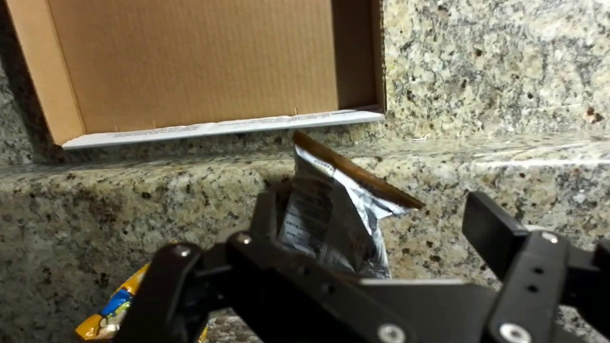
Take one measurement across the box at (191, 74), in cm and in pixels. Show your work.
True span ≈ 33.1 cm
Edge pixels: (30, 74), (382, 74)
Span in pixels = 382 - 30 = 352 px
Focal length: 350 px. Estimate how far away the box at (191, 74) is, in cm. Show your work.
Depth = focal length × true span / span in pixels = 350 × 33.1 / 352 = 32.9 cm
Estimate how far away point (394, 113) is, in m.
0.347
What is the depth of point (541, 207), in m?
0.243
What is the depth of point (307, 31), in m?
0.330
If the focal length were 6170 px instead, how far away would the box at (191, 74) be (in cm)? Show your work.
Depth = focal length × true span / span in pixels = 6170 × 33.1 / 352 = 580.2 cm
